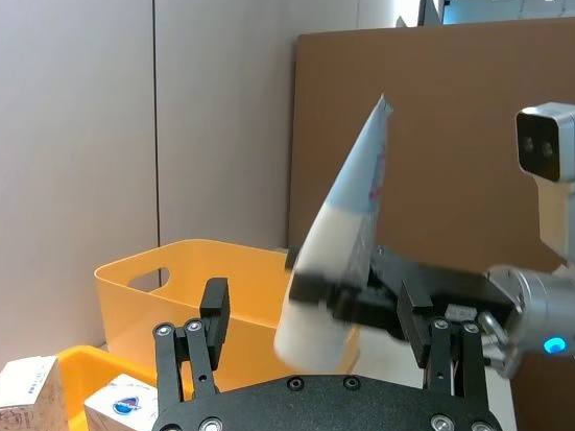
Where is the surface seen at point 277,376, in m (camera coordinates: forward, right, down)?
(0.385, -0.010, 0.150)

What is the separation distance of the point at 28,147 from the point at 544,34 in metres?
0.819

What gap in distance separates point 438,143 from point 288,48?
39.8 centimetres

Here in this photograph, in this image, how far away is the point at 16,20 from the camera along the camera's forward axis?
40.0cm

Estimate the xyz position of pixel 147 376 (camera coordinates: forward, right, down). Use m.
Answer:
(0.369, -0.125, 0.143)

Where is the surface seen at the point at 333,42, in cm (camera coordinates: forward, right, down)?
(89.6, 10.1, -38.1)

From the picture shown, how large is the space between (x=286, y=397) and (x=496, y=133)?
0.793 meters

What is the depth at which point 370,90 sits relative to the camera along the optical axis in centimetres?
87.8

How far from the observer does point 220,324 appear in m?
0.170

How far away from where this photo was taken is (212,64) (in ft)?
2.250

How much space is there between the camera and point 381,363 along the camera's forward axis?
0.548 m

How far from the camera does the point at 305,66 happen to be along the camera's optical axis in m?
0.938

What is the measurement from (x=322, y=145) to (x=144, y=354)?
2.087ft

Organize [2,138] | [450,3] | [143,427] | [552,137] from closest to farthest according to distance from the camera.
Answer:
[552,137] → [143,427] → [2,138] → [450,3]

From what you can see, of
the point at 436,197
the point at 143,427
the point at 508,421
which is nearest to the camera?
the point at 143,427

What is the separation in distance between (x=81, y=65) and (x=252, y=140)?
15.95 inches

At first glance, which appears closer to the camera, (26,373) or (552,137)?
(552,137)

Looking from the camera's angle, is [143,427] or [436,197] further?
[436,197]

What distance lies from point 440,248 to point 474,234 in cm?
7.5

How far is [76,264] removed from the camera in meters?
0.505

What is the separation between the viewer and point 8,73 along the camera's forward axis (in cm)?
40.1

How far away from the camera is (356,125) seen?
0.908m

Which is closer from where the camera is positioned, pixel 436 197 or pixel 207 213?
pixel 207 213
